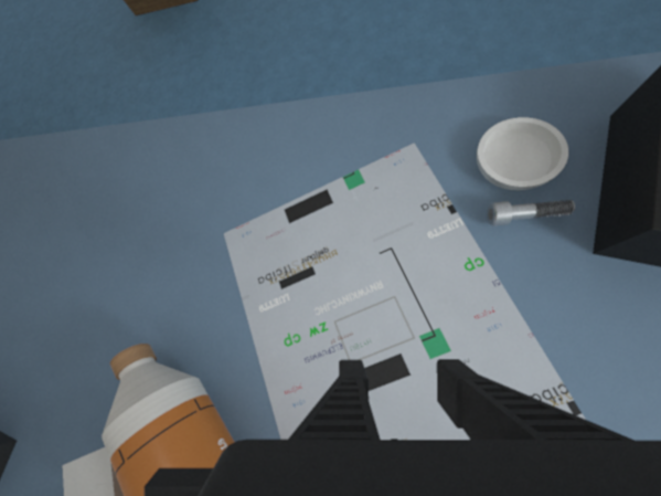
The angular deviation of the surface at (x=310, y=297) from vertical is 90°.
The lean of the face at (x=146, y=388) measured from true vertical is 40°.
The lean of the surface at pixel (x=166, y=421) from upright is 47°.
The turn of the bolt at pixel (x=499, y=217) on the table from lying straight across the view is 1°.
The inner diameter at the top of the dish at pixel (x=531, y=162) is 5.6 centimeters.
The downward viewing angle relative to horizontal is 69°.
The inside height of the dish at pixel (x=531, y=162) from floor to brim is 1.0 centimeters.
